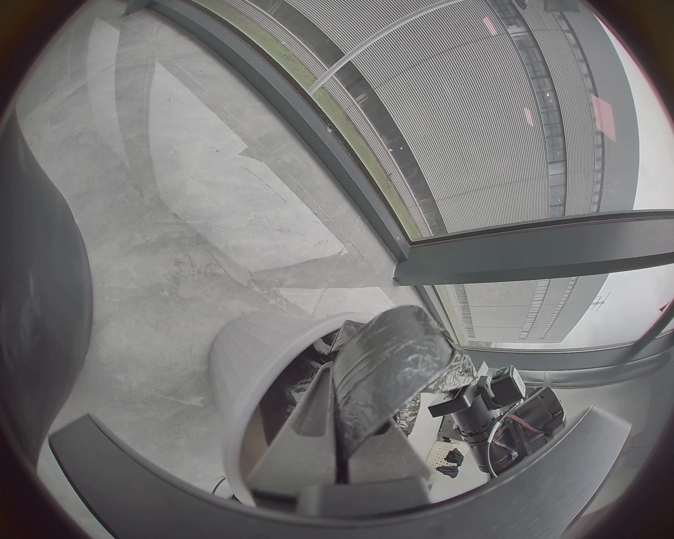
In this image, the depth of point (290,131) is roughly 341 millimetres.
The depth at point (449,324) is 1010 millimetres.
From point (232,127) to point (407,291) it is 718 millimetres.
Seen from the camera, point (232,127) lies at a depth of 251 millimetres.
For point (407,291) versus point (209,417), closer to the camera is point (209,417).
From the lens, point (429,178) is about 438 millimetres away.
The z-distance from the camera to point (417,165) is 421 millimetres.
As the crow flies, point (429,178) to point (417,165) is 52 millimetres.
